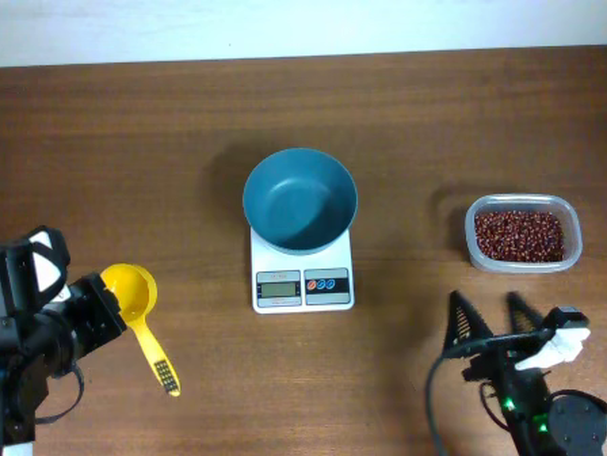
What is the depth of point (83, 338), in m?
0.58
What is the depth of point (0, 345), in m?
0.48
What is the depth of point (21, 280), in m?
0.50
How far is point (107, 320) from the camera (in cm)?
59.2
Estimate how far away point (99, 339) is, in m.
0.60
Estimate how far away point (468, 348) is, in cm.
69.0
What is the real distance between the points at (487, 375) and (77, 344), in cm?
45.3
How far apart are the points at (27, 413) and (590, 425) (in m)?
0.50
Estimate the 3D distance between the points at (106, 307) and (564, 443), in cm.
45.4
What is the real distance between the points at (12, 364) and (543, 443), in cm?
50.0
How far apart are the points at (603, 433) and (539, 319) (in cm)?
18.3
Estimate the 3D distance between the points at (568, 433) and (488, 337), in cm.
12.9
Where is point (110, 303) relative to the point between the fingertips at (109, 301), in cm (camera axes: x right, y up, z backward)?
0.5, 0.0, 1.1
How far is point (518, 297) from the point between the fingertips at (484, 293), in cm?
4.8
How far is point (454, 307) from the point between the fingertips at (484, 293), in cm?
5.6
